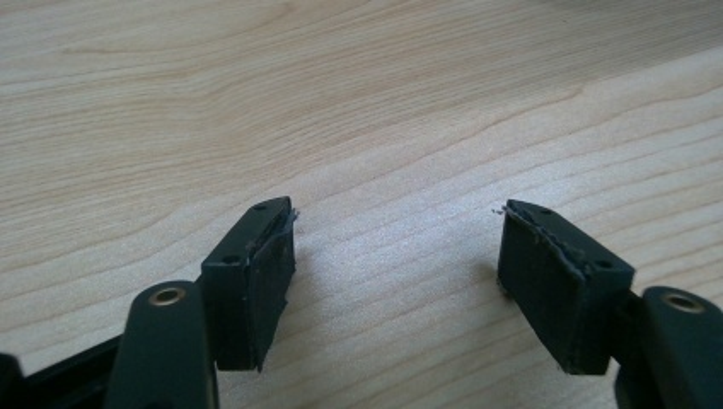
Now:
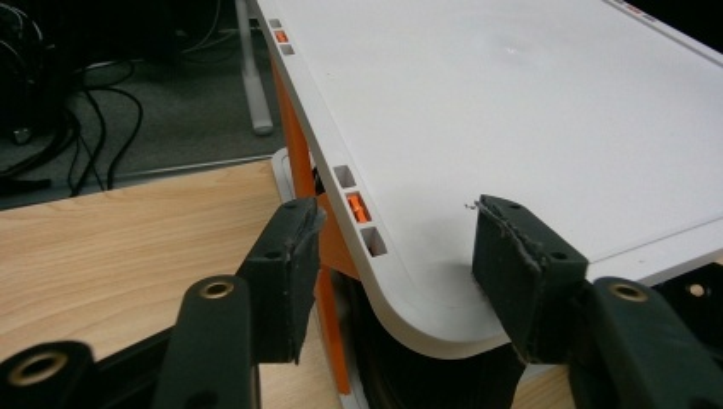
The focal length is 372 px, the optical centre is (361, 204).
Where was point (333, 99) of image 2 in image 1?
out of view
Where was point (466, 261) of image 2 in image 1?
moved
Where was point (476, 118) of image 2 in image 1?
out of view
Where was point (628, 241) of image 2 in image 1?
out of view
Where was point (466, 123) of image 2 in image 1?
out of view
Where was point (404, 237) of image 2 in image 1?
moved
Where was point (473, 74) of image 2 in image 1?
out of view
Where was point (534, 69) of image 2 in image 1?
out of view
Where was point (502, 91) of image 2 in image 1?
out of view
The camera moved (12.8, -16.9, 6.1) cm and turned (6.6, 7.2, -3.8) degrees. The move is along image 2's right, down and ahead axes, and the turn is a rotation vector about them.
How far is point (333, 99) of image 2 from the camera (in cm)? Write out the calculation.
Match in image 1: out of view, so can't triangulate
Estimated depth ≈ 19.7 cm
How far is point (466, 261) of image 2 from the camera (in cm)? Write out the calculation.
Match in image 1: it moved, so can't triangulate
Estimated depth ≈ 12.6 cm
